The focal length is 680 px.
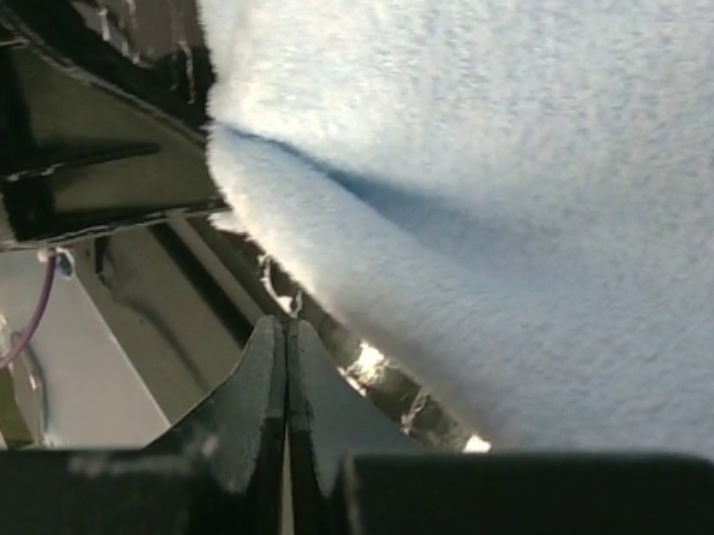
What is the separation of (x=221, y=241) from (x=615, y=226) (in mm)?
186

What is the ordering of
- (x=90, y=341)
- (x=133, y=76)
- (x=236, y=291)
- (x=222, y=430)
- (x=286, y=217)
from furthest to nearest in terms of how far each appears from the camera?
(x=90, y=341) → (x=236, y=291) → (x=133, y=76) → (x=286, y=217) → (x=222, y=430)

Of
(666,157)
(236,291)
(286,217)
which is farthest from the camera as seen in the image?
(236,291)

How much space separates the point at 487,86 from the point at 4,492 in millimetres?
129

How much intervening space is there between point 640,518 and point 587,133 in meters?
0.11

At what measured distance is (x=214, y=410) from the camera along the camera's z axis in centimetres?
9.3

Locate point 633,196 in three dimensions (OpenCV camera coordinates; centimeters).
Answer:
(5.1, -1.3, 12.9)

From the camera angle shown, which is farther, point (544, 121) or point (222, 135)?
point (222, 135)

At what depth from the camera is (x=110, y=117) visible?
199mm

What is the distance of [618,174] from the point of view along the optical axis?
0.425 ft

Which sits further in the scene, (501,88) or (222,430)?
(501,88)

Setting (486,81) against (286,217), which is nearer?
(486,81)

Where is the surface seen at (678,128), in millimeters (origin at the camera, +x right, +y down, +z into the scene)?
(55, -24, 120)

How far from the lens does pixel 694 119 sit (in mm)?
118

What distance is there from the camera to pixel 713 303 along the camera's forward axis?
121mm

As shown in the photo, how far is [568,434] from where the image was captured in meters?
0.13

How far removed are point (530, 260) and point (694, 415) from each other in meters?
0.04

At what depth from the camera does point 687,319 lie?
0.407ft

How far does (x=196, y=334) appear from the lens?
1.085ft

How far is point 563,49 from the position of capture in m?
0.13

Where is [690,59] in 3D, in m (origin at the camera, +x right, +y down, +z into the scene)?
(0.055, -0.035, 0.115)

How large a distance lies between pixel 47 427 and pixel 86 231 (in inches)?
26.44

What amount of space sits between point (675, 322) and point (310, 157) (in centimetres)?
9.8
